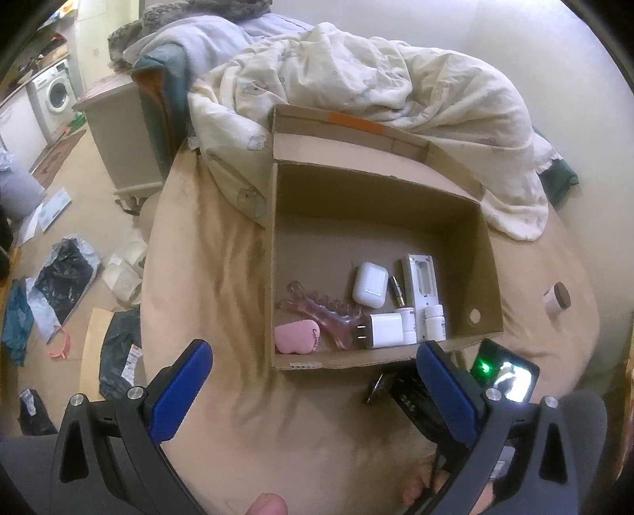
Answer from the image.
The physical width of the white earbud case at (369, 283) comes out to 4.4 centimeters.
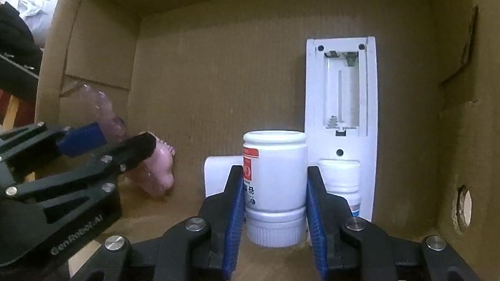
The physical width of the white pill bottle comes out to 2.4 centimeters.
